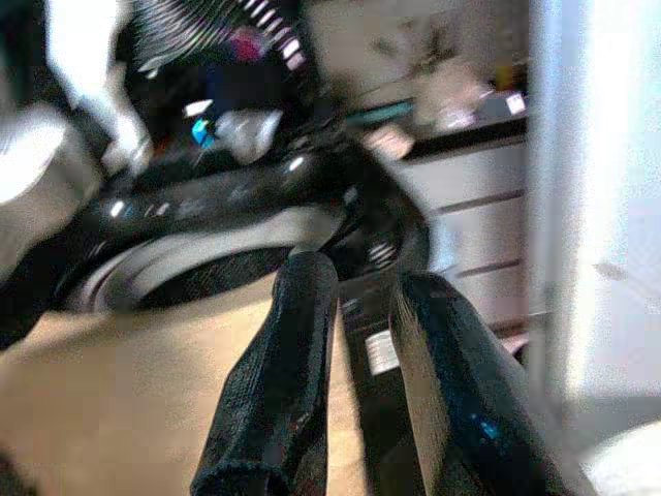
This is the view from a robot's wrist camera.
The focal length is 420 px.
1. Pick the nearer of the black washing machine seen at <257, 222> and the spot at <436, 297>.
spot at <436, 297>
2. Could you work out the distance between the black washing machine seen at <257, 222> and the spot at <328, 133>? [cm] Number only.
23.1
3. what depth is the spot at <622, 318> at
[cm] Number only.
28.8
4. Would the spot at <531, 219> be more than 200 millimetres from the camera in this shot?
Yes
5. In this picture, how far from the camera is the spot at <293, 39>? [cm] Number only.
60.6
